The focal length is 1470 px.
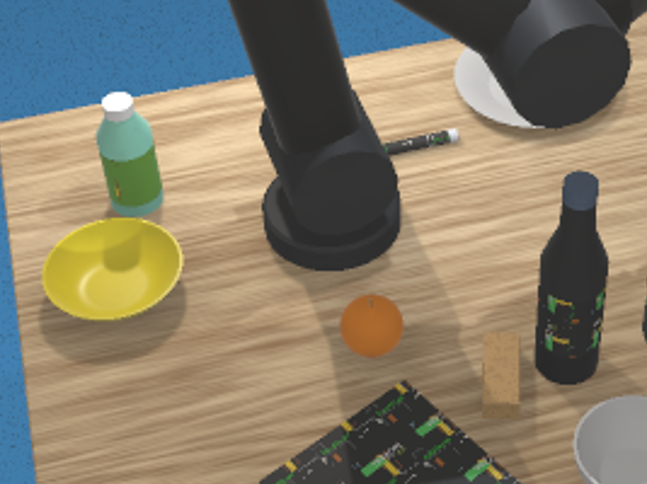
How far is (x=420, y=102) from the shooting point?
5.397 feet

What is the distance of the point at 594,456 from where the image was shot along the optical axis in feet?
4.215

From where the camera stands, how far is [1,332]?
7.607 ft

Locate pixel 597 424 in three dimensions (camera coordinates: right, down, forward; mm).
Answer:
(241, 161, 1286)

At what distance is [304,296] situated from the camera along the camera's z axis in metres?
1.454

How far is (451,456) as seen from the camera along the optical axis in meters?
1.293

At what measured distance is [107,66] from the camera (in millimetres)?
2760

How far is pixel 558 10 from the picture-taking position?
117.4 centimetres

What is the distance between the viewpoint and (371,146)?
4.571 ft

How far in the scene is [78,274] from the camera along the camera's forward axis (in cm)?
148.4
